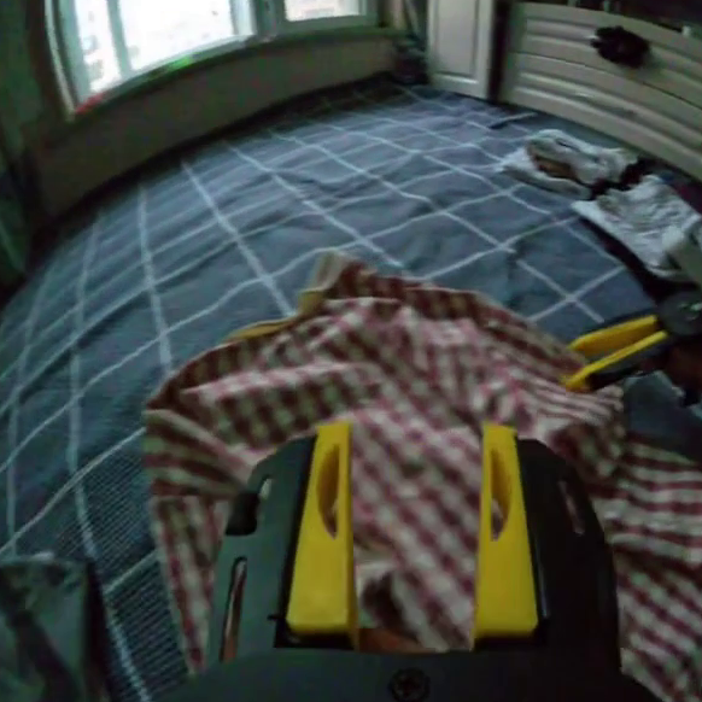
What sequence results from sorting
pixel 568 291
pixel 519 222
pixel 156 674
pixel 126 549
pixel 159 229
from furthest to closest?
pixel 159 229 → pixel 519 222 → pixel 568 291 → pixel 126 549 → pixel 156 674

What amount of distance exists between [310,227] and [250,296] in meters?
0.25

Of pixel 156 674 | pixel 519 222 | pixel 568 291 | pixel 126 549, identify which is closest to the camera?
pixel 156 674

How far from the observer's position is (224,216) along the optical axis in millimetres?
876

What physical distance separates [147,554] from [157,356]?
1.074ft

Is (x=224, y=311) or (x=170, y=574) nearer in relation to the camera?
(x=170, y=574)

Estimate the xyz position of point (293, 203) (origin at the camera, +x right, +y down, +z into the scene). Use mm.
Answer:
(-158, -389, 868)

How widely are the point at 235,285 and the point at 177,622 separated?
554 millimetres

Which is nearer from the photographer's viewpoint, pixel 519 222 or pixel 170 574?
pixel 170 574

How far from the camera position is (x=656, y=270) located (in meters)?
0.49

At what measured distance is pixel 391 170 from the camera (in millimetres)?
959

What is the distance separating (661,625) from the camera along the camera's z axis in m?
0.17

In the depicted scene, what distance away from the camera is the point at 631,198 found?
0.61m

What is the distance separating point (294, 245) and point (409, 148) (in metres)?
0.67

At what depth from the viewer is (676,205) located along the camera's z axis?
23.03 inches

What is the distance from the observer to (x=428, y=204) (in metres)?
0.79

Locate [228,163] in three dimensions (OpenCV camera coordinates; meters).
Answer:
(-0.498, -0.748, 1.233)

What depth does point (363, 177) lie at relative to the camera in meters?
0.94

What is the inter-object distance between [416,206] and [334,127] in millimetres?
909

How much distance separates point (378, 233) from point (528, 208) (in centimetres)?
39.0

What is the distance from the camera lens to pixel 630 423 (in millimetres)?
354

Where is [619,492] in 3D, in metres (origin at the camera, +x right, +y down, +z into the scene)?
(0.307, 0.152, 0.283)

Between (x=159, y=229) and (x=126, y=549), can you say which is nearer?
(x=126, y=549)
